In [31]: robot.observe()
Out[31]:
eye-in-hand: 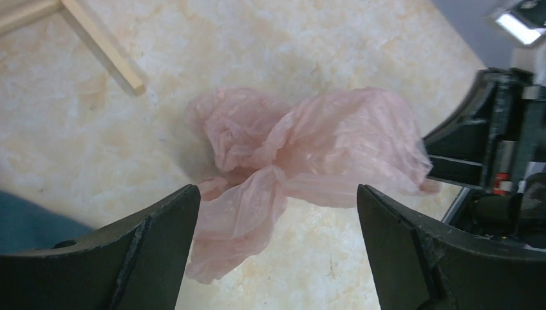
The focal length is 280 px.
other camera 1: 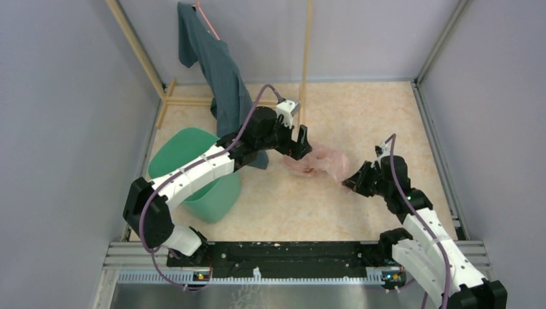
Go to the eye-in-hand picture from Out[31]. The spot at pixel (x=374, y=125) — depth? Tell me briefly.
About 8.9 inches from the camera.
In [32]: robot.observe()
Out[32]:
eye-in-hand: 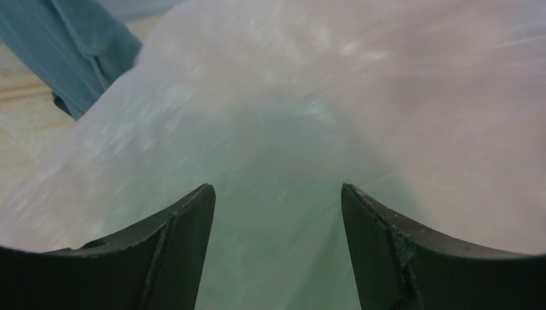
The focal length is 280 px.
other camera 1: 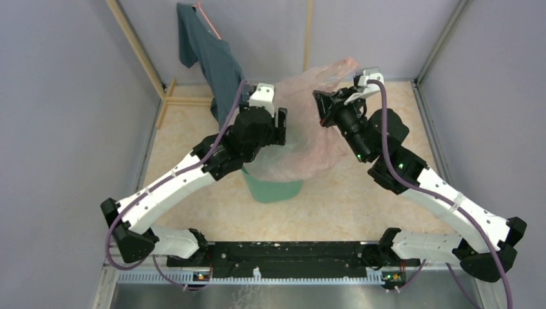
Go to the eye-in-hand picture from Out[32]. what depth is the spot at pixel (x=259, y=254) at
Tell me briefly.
7.0 inches, roughly.
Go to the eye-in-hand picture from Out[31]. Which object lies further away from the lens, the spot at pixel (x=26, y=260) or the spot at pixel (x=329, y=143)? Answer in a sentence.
I'd go with the spot at pixel (x=329, y=143).
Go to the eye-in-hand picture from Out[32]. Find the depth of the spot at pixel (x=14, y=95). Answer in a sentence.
The depth is 18.4 inches.
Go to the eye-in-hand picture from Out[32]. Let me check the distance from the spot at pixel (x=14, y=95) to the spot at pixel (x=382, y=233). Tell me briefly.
Around 24.6 inches.
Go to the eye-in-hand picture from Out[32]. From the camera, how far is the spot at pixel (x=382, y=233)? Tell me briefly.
3.6 inches, roughly.
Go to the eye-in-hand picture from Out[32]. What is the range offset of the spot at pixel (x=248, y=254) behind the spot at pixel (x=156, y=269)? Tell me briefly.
By about 3.8 inches.
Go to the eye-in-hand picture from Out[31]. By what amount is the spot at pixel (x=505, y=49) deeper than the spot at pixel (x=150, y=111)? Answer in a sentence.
I'd say 8.2 inches.
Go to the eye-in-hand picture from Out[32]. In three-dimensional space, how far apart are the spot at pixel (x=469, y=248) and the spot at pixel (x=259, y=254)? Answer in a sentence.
The distance is about 5.1 inches.
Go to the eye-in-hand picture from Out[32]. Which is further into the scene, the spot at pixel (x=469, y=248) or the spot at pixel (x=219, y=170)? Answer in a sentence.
I think the spot at pixel (x=219, y=170).
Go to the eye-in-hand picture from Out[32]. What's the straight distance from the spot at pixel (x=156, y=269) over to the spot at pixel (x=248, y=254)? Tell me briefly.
Estimated: 4.1 inches.
